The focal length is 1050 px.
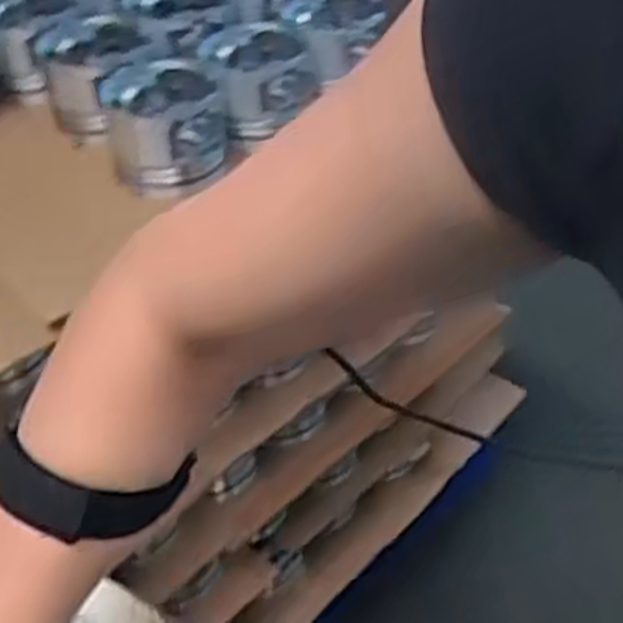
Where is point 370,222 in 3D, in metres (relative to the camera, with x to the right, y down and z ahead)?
(0.019, -0.028, 0.330)

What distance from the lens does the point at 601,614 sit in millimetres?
1933

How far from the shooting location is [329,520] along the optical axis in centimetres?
140.5

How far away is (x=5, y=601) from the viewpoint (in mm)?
416

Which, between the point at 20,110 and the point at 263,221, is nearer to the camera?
the point at 263,221

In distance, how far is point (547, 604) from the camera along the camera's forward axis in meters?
1.912

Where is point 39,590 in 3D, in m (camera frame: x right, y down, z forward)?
(-0.102, 0.105, 0.412)

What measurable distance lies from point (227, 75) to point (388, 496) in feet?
2.214

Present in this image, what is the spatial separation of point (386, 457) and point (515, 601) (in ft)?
1.992

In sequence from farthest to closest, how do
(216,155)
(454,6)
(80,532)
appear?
(216,155), (80,532), (454,6)

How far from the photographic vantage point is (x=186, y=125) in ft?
3.319

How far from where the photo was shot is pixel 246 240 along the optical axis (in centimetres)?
35.8

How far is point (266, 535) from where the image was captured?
4.413ft

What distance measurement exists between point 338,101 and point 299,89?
0.788m

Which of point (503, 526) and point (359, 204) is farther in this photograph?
point (503, 526)

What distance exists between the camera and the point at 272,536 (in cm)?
134.9

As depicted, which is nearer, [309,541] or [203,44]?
[203,44]

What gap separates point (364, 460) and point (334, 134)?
1.127m

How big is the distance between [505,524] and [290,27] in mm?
1057

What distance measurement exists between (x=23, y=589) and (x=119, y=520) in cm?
4.2

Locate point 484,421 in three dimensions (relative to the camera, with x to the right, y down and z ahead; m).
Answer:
(0.263, 0.167, 1.591)

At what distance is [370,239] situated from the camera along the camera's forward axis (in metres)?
0.333

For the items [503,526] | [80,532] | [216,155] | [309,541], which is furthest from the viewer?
[503,526]
